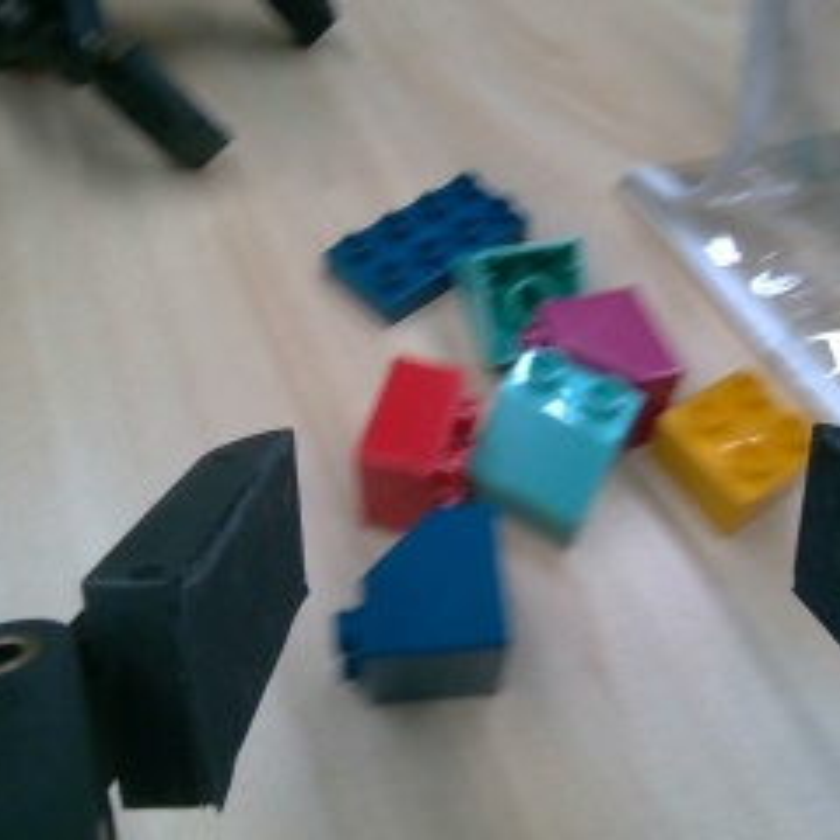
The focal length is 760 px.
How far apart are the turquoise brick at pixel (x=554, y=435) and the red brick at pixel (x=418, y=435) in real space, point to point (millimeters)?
approx 32 mm
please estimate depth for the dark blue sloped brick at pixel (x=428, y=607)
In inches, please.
Estimated at 6 in.
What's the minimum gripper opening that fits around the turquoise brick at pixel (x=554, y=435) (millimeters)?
roughly 32 mm
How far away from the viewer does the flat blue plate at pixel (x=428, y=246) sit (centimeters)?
Estimated at 24 cm.
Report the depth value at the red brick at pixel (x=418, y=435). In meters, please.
Depth: 0.17 m.
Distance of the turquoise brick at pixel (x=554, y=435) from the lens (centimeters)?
18 cm.
